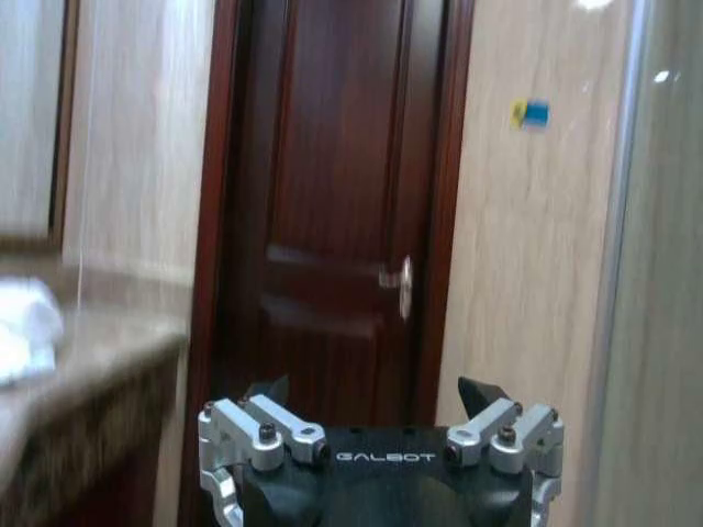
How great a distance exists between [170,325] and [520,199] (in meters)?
1.151

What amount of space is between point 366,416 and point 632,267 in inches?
36.01

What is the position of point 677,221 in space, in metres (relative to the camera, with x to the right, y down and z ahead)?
(0.932, -0.096, 1.027)

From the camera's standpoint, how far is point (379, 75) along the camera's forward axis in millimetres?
1233

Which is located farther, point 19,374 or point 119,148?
point 119,148

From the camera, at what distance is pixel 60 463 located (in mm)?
692

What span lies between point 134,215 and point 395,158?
0.864 m

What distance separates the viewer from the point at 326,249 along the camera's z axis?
1243 millimetres

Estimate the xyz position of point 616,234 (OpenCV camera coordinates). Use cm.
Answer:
(83.0, -7.4, 112.5)

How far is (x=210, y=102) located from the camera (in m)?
1.113

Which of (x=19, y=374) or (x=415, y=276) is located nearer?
(x=19, y=374)

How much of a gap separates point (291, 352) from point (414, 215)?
55.8 centimetres

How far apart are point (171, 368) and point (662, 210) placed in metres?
1.504

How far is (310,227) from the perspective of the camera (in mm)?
1241

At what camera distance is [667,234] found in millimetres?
1019

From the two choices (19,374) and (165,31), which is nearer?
(19,374)

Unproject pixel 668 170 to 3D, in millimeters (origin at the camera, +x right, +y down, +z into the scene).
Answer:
(926, -210, 1050)

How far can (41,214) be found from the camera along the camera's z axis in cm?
109.6

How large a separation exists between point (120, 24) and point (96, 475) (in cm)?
99.4

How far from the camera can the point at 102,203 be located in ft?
3.708

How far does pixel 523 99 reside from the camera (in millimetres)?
1146
